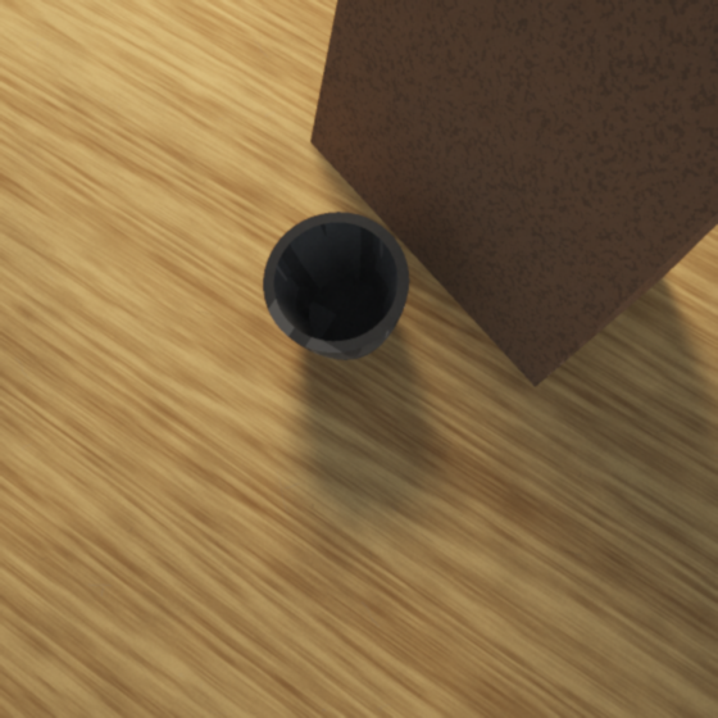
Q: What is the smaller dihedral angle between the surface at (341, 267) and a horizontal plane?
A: 79 deg.
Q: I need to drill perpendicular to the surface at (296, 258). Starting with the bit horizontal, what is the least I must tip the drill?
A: 8 deg.
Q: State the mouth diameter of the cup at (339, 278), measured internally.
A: 0.04 m.
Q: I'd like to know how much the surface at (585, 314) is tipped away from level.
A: 71 deg.
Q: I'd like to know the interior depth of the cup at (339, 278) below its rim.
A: 0.04 m.
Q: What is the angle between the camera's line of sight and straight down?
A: 13 deg.
